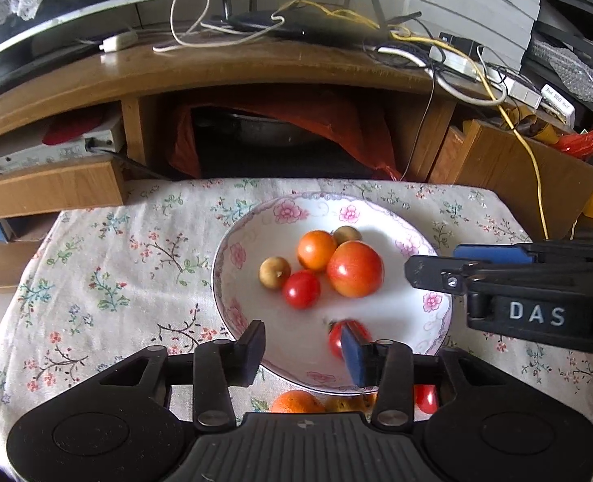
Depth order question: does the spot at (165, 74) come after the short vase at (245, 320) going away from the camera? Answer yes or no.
not in view

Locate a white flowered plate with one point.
(387, 313)

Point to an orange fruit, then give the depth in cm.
(297, 403), 15.7 cm

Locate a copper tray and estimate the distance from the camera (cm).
copper tray not visible

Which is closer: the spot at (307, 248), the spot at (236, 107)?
the spot at (307, 248)

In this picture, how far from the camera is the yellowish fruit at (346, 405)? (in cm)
16.3 cm

